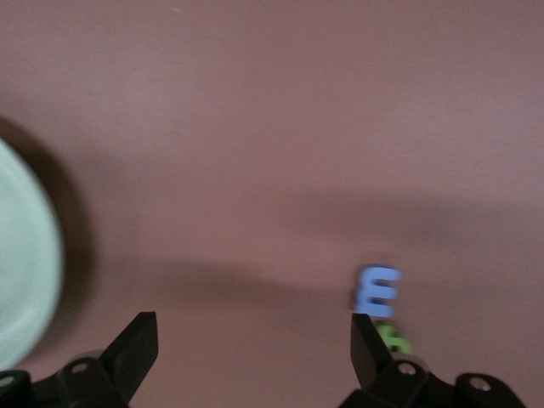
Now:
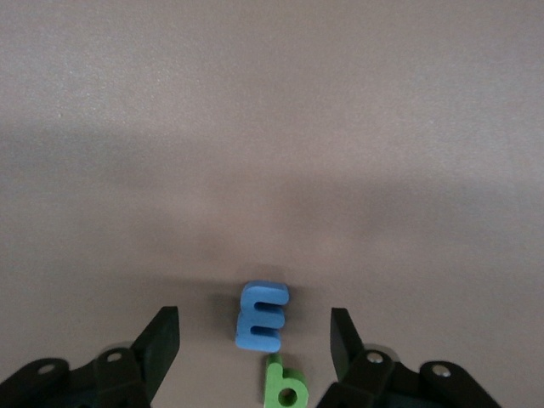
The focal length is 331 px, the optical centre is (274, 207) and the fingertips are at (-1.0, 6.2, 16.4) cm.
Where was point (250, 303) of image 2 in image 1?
[366, 280]
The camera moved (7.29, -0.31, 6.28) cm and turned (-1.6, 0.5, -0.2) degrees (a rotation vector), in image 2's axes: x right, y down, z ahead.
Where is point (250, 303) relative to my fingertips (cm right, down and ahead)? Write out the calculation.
In image 1: (366, 280)
Lens distortion: small
Without the rotation = (366, 280) rotated by (1.6, -0.5, 0.2) degrees = (362, 271)
Shift in x = 362 - 250 = 112 px
Pixels from centre = 362 - 274 = 88 px
Depth = (focal length * move right - pixels from centre * move ahead) / shift = (331 * 7.29 - 88 * 6.28) / 112 = (2412.99 - 552.64) / 112 = 1860.35 / 112 = 16.6 cm
Right of the camera = (x - centre x) * depth / focal length = (250 - 274) * 16.6 / 331 = -1.2 cm
Down from the camera = (y - centre y) * depth / focal length = (303 - 207) * 16.6 / 331 = 4.8 cm
Offset = (right, down, depth) - fingertips = (-1.2, 4.8, 16.6) - (-1.0, 6.2, 16.4) = (-0.2, -1.4, 0.2) cm
Is that point where the fingertips would close? maybe
